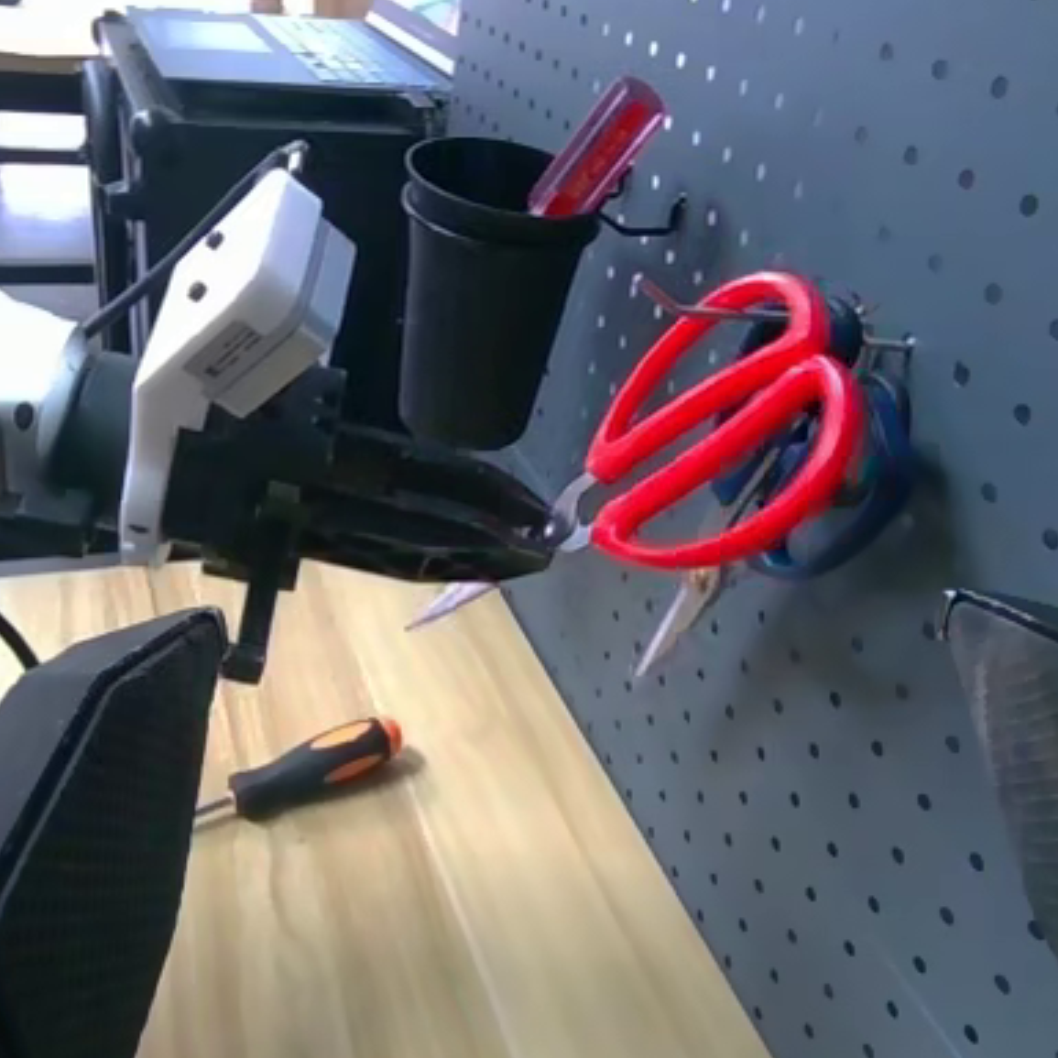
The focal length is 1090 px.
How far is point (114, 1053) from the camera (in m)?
0.08
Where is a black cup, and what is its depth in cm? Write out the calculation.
Pixel: (490, 267)
Edge pixels: (408, 294), (567, 294)
Apparent size = 567 - 408 = 159 px
True size ≈ 6.5 cm
Distance from the camera = focal length × true size / apparent size = 1090 × 6.5 / 159 = 44.6 cm
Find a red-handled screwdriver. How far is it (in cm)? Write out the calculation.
Pixel: (355, 748)
Edge pixels: (228, 807), (400, 728)
Apparent size = √((400 - 228)² + (807 - 728)²) = 189 px
True size ≈ 8.8 cm
Distance from the camera = focal length × true size / apparent size = 1090 × 8.8 / 189 = 50.8 cm
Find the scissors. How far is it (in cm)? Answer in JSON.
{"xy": [790, 377], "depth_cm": 28.3}
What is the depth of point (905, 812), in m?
0.33
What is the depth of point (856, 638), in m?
0.34
